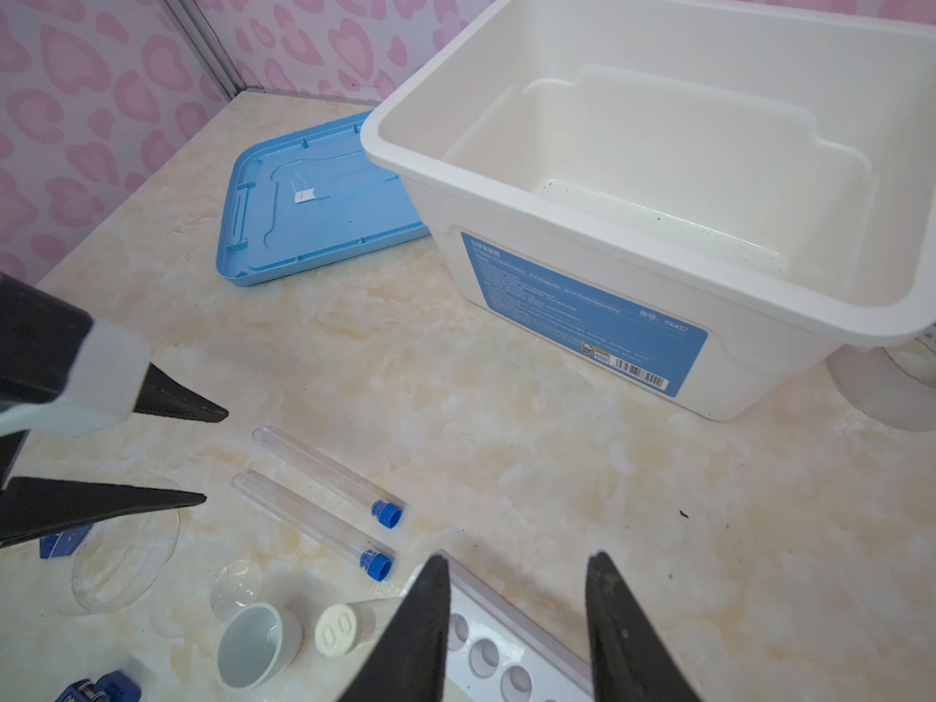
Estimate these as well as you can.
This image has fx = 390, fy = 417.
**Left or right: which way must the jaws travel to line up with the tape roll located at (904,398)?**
The answer is right.

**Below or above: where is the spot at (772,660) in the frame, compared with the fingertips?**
In the frame, the spot at (772,660) is below the fingertips.

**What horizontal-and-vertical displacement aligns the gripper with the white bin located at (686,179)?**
171 millimetres to the right and 56 millimetres up should do it.

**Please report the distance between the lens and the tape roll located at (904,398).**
Estimated at 277 millimetres.

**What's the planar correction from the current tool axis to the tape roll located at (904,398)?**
The in-plane displacement from the gripper axis to the tape roll located at (904,398) amounts to 278 millimetres to the right and 64 millimetres down.

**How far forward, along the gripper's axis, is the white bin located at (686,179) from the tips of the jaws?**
Still 344 millimetres.

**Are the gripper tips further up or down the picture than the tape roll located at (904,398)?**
In the picture, the gripper tips appear further down.

